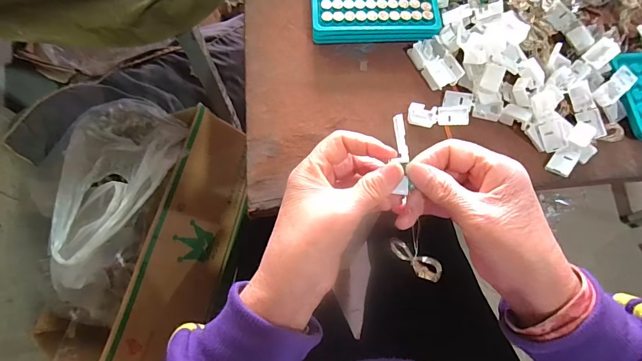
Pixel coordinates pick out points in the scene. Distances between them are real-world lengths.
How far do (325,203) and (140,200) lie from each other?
1.063 feet

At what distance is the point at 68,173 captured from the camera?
52.6 cm

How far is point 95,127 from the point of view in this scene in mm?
675

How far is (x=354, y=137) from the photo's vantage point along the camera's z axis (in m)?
0.263

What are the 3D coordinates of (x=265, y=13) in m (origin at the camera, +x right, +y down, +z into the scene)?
(-0.063, -0.189, 0.412)

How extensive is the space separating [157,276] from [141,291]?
1.11 inches

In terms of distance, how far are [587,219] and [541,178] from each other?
0.925 m

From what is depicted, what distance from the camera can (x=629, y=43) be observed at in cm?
39.0

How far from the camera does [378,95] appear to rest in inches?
14.62

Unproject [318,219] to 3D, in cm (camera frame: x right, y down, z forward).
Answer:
(-0.1, 2.4, 23.8)

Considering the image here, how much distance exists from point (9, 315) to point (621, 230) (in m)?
1.447

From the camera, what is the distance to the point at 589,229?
3.475ft

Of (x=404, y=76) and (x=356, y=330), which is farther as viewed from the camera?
(x=356, y=330)

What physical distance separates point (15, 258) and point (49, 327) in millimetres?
139

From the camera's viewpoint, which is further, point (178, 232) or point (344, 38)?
point (178, 232)

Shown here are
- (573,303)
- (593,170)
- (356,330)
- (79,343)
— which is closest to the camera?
(573,303)

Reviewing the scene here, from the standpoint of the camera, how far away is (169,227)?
1.893 feet

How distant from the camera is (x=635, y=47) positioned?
1.269 feet

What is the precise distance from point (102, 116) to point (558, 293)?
29.36 inches

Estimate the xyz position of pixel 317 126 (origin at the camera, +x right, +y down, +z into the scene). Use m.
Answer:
(-0.003, -0.053, 0.364)

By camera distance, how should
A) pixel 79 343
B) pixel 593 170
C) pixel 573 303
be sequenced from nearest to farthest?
1. pixel 573 303
2. pixel 593 170
3. pixel 79 343

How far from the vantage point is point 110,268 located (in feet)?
1.968

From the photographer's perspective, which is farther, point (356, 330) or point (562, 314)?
point (356, 330)
